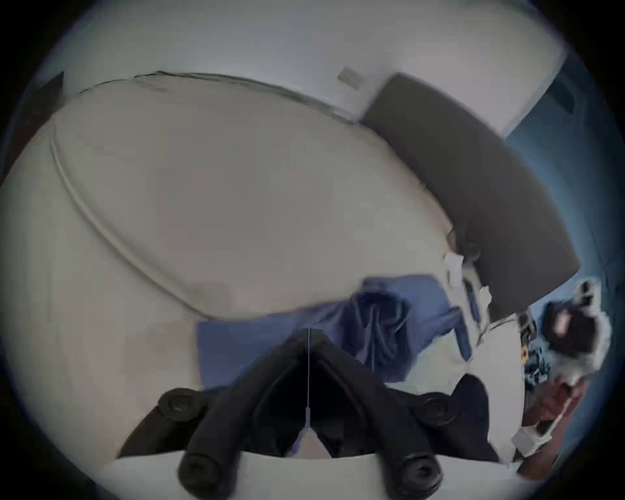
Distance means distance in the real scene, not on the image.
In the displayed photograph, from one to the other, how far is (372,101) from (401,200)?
1.064 meters

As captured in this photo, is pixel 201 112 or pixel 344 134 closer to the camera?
pixel 201 112

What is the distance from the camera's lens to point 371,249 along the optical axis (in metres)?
0.335

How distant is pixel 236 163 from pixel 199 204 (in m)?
0.134

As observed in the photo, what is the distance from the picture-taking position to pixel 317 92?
910mm

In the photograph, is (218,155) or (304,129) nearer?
(218,155)

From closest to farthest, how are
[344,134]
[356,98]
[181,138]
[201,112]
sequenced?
[181,138], [201,112], [344,134], [356,98]

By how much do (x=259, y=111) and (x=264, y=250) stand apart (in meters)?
0.596

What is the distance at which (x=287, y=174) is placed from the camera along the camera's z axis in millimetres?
361

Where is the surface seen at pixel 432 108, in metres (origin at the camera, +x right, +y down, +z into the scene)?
(0.642, -0.767, 0.660)

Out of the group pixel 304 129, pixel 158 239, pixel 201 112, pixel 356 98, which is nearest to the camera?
pixel 158 239

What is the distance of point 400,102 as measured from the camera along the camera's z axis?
82.6 cm

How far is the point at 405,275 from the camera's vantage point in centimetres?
33.1

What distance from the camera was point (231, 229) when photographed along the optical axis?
0.239 m

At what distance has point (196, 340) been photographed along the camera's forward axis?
151 millimetres

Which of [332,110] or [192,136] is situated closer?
[192,136]

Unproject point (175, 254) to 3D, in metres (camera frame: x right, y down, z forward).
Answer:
(-0.166, 0.005, 0.185)

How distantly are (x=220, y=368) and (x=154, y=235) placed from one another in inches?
7.15

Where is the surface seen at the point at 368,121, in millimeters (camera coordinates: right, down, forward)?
(404, -931, 1084)

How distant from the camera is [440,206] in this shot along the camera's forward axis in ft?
2.369

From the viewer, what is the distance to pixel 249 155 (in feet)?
1.144

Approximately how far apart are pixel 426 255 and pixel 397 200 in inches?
7.83

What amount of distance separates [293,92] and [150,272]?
1.244 meters
